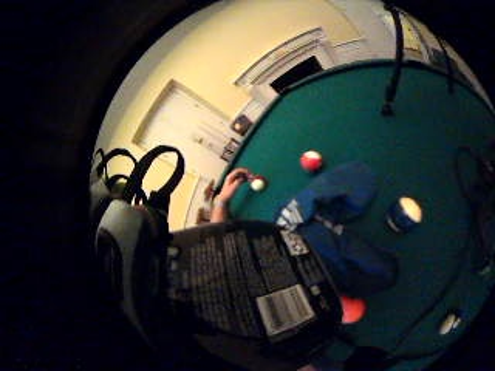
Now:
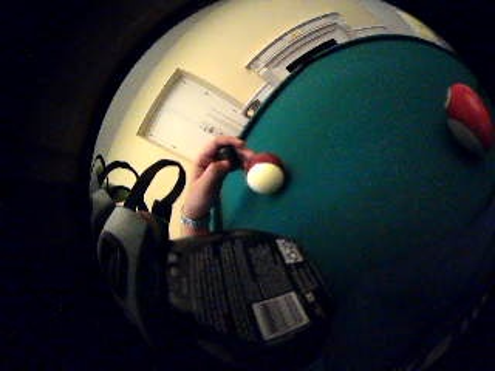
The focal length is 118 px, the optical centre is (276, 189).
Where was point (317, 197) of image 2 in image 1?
[270, 187]
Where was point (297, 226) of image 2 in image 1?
[264, 197]
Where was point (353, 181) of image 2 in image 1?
[278, 182]
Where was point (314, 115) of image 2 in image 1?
[274, 155]
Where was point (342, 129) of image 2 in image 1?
[280, 164]
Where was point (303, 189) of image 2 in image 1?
[266, 185]
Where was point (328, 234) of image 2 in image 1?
[272, 196]
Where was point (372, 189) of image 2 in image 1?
[282, 184]
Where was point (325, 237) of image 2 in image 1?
[271, 197]
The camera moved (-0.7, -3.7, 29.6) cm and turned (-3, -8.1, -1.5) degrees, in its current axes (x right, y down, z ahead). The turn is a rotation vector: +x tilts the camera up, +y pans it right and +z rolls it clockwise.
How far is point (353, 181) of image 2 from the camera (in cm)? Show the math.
In image 1: (278, 182)
Lens distortion: too large to triangulate
Estimated depth: about 9.6 cm
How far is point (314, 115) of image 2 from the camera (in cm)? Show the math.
In image 1: (274, 155)
Lens distortion: too large to triangulate
Estimated depth: about 18.6 cm
